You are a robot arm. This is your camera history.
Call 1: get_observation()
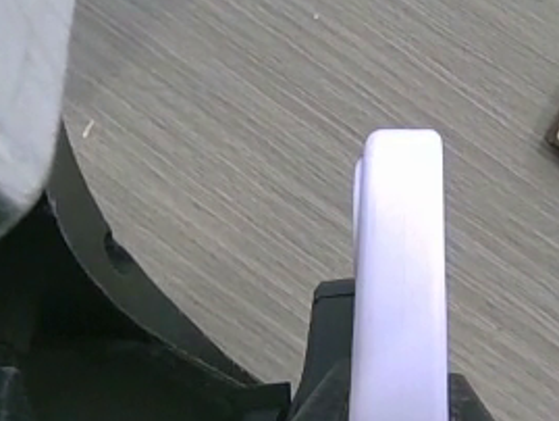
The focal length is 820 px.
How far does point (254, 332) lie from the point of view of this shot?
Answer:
~39.0cm
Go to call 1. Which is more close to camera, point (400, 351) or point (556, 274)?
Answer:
point (400, 351)
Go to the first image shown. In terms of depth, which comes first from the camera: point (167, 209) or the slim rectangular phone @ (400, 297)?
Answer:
the slim rectangular phone @ (400, 297)
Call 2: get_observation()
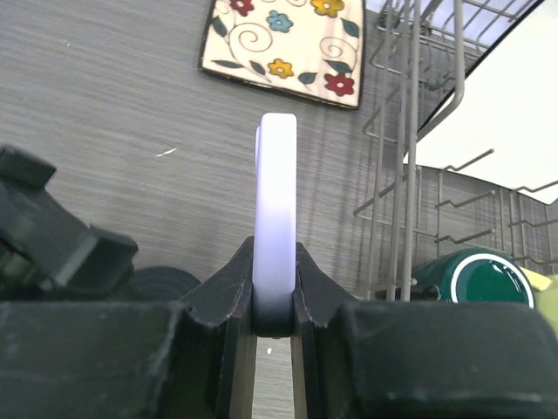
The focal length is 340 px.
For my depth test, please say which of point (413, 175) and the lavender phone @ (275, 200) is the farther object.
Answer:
point (413, 175)
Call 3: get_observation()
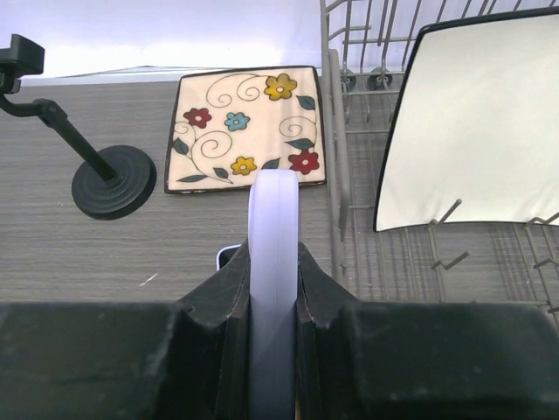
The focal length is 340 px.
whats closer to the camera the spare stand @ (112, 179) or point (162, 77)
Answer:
the spare stand @ (112, 179)
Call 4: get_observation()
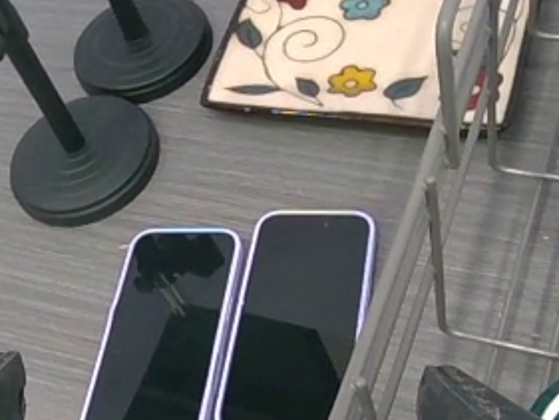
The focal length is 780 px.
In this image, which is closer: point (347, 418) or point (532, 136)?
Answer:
point (347, 418)
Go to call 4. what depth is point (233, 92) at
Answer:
~55.8cm
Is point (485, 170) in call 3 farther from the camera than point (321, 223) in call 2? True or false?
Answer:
false
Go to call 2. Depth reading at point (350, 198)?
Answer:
~41.8cm
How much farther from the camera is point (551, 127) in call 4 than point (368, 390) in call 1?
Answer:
40.7cm
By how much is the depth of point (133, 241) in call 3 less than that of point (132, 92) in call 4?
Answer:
16.3cm
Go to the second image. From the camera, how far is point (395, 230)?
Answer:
~26.4cm
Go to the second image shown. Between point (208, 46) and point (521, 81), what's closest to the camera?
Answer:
point (521, 81)
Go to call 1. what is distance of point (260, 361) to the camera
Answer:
~38.3cm
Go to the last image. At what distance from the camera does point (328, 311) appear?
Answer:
~44.5cm
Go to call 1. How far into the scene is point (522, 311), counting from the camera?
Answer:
~39.8cm
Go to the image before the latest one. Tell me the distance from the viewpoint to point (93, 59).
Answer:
~58.1cm
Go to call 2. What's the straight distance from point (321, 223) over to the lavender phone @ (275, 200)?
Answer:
~29.6cm
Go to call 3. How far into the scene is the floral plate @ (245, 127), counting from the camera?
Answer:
~48.3cm
